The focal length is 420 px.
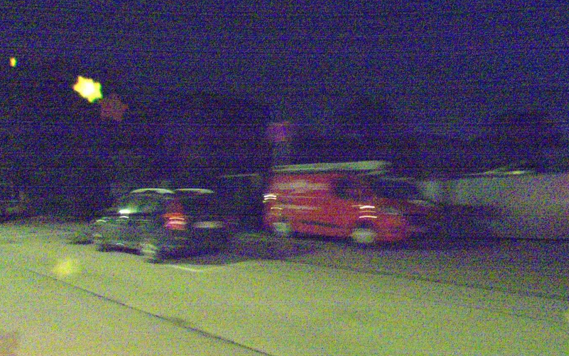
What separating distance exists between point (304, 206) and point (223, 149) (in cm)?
2878

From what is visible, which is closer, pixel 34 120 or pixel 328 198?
pixel 328 198

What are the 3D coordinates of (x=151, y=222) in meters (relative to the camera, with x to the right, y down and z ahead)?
(-2.66, 0.87, 8.47)

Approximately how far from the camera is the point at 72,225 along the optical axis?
19.4 m

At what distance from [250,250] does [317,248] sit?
1.69 meters

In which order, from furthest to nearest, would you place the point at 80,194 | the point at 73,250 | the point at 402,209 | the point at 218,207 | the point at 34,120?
the point at 34,120 → the point at 80,194 → the point at 73,250 → the point at 402,209 → the point at 218,207

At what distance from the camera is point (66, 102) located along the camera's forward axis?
951 inches

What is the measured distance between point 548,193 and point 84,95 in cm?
2302

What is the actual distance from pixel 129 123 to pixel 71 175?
5827 millimetres

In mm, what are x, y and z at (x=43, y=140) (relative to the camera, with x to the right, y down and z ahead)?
(-12418, -1860, 21878)

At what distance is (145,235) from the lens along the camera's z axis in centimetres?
887

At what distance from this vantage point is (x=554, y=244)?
11.3 metres

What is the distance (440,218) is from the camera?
13517mm

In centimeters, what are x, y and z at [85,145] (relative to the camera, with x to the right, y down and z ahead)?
(-990, -159, 2118)

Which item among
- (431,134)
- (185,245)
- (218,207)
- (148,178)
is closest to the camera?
(185,245)

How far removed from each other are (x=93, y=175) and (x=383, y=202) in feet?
62.3

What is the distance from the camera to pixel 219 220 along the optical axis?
8.87 metres

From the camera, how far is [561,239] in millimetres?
12465

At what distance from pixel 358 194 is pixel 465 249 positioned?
3.01 meters

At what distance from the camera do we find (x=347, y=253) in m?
9.68

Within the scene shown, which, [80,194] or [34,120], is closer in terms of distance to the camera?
[80,194]

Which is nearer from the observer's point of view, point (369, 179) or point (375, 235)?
point (375, 235)

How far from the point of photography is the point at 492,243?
477 inches
